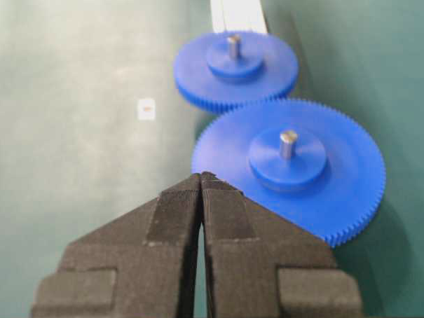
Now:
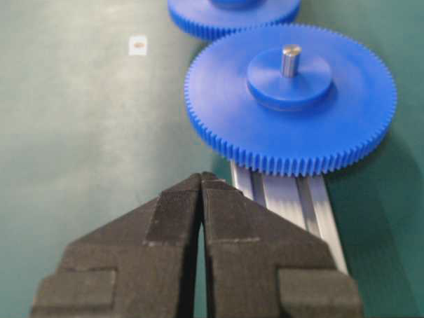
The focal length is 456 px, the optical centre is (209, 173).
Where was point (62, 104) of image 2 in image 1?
[77, 170]
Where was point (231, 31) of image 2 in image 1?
[234, 107]
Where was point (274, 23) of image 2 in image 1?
[273, 98]
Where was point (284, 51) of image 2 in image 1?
[282, 137]
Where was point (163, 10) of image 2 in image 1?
[170, 74]
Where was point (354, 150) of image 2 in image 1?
[346, 232]
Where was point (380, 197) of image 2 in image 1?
[371, 267]
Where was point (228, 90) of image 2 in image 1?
[231, 169]
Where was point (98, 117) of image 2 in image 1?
[111, 184]
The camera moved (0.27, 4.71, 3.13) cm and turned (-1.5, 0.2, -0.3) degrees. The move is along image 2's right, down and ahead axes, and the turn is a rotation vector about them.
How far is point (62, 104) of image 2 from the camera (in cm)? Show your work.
In image 1: (77, 170)
Lens distortion: small
Without the rotation = (77, 170) rotated by (1.5, -0.2, 0.3) degrees = (75, 157)
Disparity in y = 157 - 104 = 53 px
Pixels from centre = 157 - 173 = -16 px
Depth = (focal length · move down - pixels from centre · move ahead) / disparity = (456 · 4.71 - (-16) · 3.13) / 53 = (2147.76 - (-50.08)) / 53 = 2197.84 / 53 = 41.5 cm
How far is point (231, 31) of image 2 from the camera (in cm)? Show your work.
In image 1: (234, 107)
Lens distortion: small
Without the rotation = (234, 107) rotated by (1.5, -0.2, 0.3) degrees = (233, 95)
Disparity in y = 95 - 31 = 64 px
Pixels from centre = 95 - 173 = -78 px
Depth = (focal length · move down - pixels from centre · move ahead) / disparity = (456 · 4.71 - (-78) · 3.13) / 64 = (2147.76 - (-244.14)) / 64 = 2391.9 / 64 = 37.4 cm
